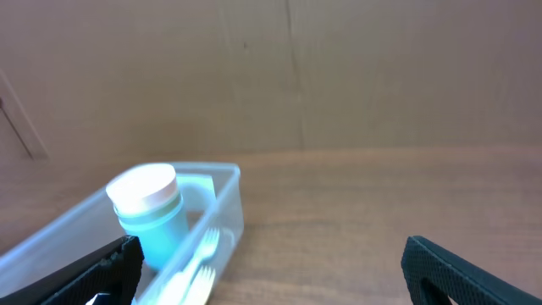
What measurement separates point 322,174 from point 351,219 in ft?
0.46

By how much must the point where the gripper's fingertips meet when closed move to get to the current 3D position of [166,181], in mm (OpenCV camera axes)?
(-117, 0, 219)

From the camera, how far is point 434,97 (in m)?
0.53

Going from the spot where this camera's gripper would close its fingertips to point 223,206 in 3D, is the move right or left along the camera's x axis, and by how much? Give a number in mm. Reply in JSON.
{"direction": "left", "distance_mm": 53}

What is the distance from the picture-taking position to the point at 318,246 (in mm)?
355

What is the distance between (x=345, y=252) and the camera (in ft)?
1.12

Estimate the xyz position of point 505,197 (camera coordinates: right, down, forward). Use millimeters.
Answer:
(338, 66, 388)

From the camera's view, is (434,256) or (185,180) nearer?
(434,256)

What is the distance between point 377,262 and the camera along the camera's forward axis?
1.048 feet

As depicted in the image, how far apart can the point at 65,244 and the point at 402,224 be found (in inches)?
16.67

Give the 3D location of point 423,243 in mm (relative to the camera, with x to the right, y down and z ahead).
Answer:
(48, 28, 84)

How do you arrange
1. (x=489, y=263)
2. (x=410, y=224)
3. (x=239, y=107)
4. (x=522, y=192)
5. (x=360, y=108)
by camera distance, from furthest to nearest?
1. (x=239, y=107)
2. (x=360, y=108)
3. (x=522, y=192)
4. (x=410, y=224)
5. (x=489, y=263)

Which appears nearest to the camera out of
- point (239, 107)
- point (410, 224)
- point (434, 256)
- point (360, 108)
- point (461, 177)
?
point (434, 256)

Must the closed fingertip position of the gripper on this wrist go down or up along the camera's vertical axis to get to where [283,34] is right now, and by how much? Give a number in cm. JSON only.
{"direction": "up", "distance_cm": 26.7}

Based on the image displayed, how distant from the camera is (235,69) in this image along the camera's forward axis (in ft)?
1.97

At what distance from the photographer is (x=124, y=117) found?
72.4 cm

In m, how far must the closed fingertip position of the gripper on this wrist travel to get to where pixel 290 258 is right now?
0.27

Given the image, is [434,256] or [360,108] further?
[360,108]

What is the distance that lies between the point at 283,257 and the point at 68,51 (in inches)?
28.47

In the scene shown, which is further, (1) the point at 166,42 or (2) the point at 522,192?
(1) the point at 166,42

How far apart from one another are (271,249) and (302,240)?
44 millimetres

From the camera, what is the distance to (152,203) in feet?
0.97

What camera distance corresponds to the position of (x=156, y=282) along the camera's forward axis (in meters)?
0.22

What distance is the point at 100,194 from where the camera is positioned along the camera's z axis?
1.197 ft

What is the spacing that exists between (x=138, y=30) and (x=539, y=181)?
0.79 metres

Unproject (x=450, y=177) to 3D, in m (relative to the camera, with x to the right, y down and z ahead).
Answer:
(0.302, 0.043, 0.454)

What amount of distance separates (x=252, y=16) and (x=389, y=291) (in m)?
0.51
